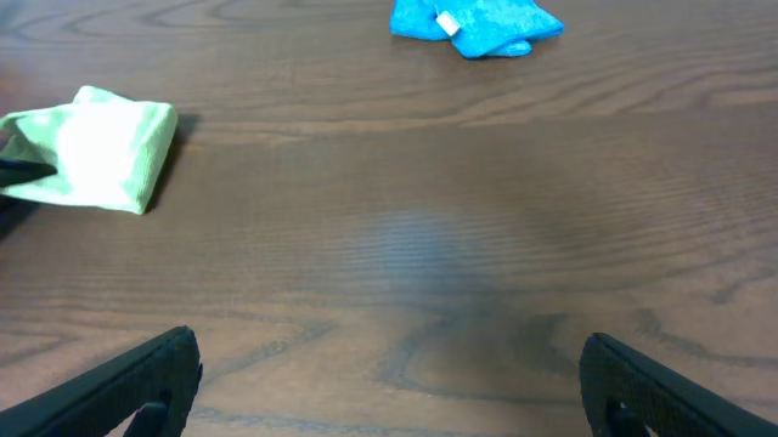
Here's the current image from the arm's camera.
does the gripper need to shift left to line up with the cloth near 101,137 Yep
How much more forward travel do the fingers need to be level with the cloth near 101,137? 27.1 centimetres
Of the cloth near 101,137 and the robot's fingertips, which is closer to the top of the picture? The cloth near 101,137
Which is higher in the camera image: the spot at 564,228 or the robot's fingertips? The spot at 564,228
